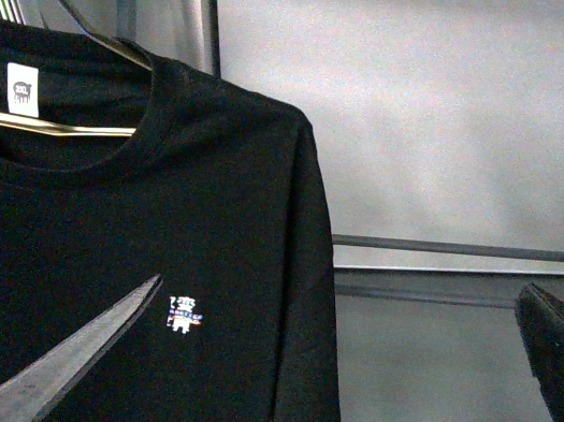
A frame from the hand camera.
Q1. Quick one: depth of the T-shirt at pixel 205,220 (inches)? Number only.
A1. 12.8

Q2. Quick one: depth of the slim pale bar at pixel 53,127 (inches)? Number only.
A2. 11.1

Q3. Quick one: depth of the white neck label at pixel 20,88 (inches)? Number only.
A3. 10.8

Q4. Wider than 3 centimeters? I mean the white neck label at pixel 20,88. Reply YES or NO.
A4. NO

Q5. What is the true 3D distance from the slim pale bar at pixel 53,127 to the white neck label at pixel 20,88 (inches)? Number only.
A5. 1.2

